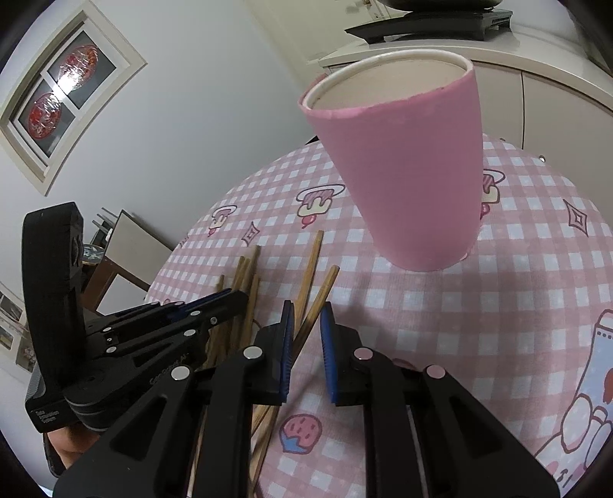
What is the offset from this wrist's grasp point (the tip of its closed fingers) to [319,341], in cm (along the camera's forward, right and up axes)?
(1.4, 0.8, -2.2)

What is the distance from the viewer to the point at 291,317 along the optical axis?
0.108m

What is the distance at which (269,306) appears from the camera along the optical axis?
0.179 meters

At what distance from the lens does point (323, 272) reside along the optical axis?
0.171 metres

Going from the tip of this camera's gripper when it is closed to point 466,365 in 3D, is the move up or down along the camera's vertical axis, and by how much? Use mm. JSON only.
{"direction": "down", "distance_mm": 23}

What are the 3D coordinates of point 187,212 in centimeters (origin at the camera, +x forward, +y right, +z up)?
(140.8, -77.3, 24.5)

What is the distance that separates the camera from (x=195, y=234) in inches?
12.60

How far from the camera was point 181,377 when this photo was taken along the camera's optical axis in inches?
2.47

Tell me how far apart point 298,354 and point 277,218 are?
0.139 metres

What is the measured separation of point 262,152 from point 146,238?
3.018 ft

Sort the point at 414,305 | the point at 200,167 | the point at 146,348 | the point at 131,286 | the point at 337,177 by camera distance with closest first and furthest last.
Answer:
the point at 146,348, the point at 414,305, the point at 337,177, the point at 131,286, the point at 200,167

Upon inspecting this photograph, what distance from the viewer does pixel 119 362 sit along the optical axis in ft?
0.248

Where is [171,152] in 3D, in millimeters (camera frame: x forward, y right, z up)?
(1165, -798, 581)

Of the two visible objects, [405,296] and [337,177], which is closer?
[405,296]

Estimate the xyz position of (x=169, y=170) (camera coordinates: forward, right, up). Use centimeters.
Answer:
(121.5, -82.6, 48.1)

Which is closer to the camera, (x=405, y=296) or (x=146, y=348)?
(x=146, y=348)

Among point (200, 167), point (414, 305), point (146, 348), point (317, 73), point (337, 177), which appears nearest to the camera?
point (146, 348)

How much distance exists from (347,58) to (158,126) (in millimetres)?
1228

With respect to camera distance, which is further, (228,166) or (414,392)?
(228,166)

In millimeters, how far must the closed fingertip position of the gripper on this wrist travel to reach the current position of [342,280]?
41

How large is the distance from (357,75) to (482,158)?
0.260 ft

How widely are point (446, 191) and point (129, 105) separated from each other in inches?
60.55

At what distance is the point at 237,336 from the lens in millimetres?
176

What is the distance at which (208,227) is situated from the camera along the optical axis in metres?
0.307

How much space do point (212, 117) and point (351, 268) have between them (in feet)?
4.683

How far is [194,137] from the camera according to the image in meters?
1.194

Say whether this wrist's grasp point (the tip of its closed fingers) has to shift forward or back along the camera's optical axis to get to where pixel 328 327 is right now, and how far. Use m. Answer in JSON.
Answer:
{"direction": "back", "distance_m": 0.029}
